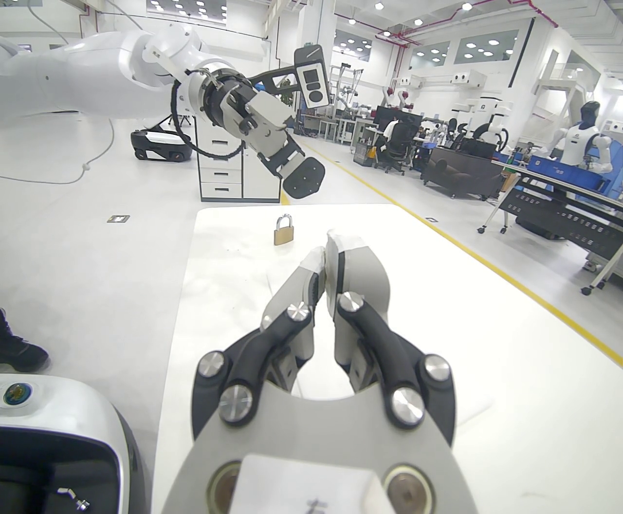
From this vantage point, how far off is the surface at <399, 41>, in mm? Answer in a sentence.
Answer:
The estimated depth of the surface at <399, 41> from the camera is 5586 mm.
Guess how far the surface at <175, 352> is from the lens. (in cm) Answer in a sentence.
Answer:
In this image, the depth of the surface at <175, 352> is roughly 26.1 cm.
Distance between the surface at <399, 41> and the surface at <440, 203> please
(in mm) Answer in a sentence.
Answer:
The real-world distance between the surface at <399, 41> and the surface at <440, 203> is approximately 5126 mm.
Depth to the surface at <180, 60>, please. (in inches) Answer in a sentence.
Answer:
The estimated depth of the surface at <180, 60> from the camera is 10.5 in.
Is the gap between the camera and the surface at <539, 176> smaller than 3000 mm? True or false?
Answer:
true
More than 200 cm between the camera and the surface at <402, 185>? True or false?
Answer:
true
